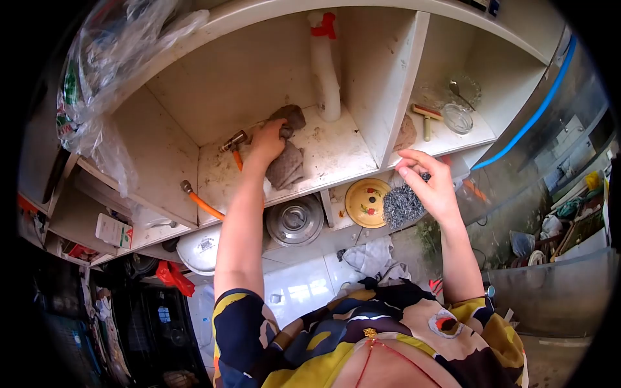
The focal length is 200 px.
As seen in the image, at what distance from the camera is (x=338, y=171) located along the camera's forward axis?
0.44 meters

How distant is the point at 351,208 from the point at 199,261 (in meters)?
0.59

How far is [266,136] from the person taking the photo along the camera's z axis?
38.9 centimetres

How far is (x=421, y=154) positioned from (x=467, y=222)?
1.39 m

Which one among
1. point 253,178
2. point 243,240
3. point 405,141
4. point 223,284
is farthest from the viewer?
point 405,141

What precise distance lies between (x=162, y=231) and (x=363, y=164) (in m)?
0.58

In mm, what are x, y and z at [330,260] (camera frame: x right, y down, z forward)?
(63, 415, 1386)

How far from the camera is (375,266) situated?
119.3 centimetres

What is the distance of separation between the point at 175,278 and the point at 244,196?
61.8 centimetres

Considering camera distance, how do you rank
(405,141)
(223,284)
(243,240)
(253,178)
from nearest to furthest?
(223,284)
(243,240)
(253,178)
(405,141)

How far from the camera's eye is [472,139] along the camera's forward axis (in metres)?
0.44

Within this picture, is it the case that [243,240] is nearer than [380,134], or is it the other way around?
[243,240]

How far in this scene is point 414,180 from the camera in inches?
10.80

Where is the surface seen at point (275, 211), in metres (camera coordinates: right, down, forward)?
(-0.165, 0.031, 0.697)

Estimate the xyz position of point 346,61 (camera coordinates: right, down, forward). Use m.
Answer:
(0.059, -0.329, 0.375)

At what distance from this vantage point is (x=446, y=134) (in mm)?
454

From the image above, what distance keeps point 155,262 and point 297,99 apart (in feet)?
2.88

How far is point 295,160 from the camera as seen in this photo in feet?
1.40

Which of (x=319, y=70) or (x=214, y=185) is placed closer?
(x=319, y=70)

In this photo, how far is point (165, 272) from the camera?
1.901 feet

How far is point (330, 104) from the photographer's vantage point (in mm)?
438

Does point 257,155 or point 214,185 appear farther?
point 214,185

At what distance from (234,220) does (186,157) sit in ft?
0.96
